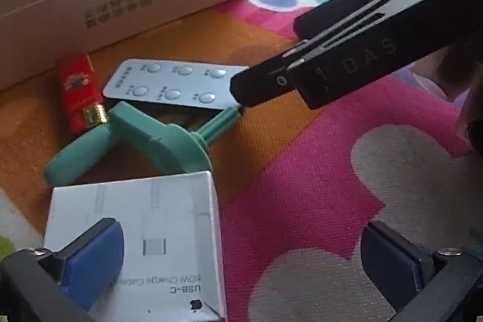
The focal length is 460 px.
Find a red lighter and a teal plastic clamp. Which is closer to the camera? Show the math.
Red lighter: pixel (78, 92), depth: about 25.0 cm
Teal plastic clamp: pixel (139, 141), depth: about 20.9 cm
Depths: 20.9 < 25.0
Closer to the camera: teal plastic clamp
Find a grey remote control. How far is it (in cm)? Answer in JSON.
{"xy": [170, 84], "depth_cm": 25.6}
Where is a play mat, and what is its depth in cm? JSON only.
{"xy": [300, 178], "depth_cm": 20.7}
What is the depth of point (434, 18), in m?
0.150
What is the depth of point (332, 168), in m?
0.209
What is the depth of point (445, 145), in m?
0.210
